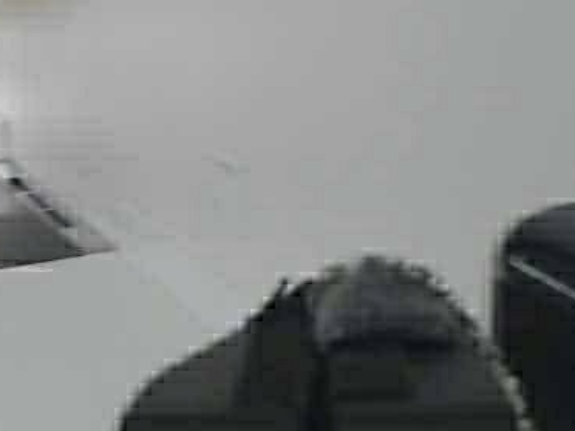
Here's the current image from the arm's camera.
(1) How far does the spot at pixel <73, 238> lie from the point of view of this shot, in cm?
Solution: 185.8
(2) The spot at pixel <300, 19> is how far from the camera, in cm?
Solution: 103.8
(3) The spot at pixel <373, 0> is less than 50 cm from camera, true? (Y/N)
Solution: N
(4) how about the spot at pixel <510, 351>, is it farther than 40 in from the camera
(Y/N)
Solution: N
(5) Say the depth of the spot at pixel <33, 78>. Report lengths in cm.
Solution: 208.2
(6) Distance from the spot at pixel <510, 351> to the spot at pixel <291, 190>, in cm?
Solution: 60.6
